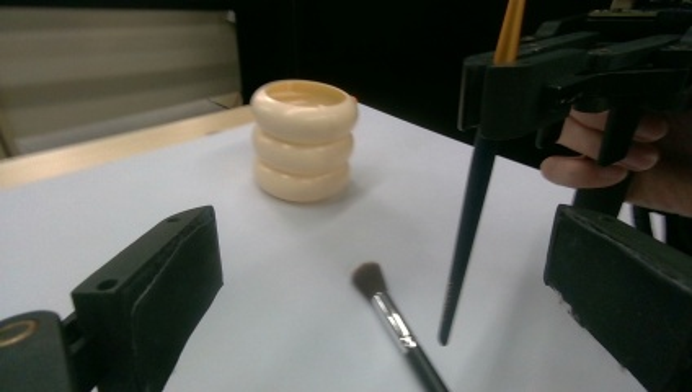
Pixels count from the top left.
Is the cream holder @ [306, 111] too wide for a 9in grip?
no
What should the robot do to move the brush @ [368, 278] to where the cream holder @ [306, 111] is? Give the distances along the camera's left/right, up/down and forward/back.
left 2.0in, up 5.3in, forward 1.6in
